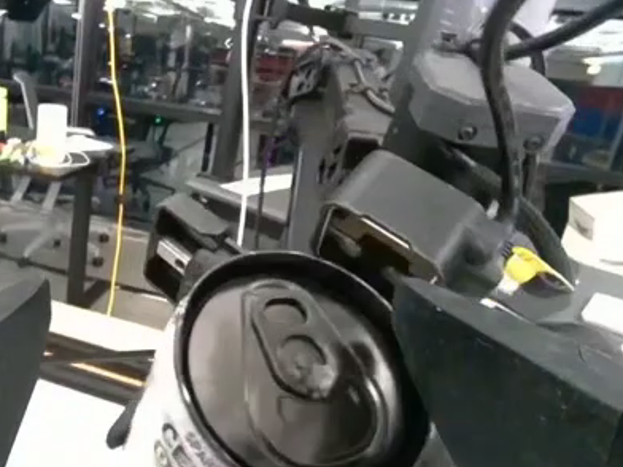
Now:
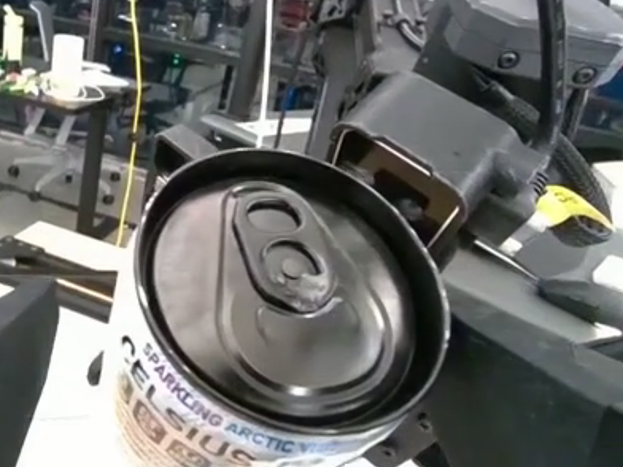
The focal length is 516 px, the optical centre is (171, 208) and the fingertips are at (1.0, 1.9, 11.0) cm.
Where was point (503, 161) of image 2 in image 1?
[471, 234]
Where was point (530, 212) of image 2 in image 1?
[499, 276]
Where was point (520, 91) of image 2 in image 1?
[480, 158]
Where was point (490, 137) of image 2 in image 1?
[458, 213]
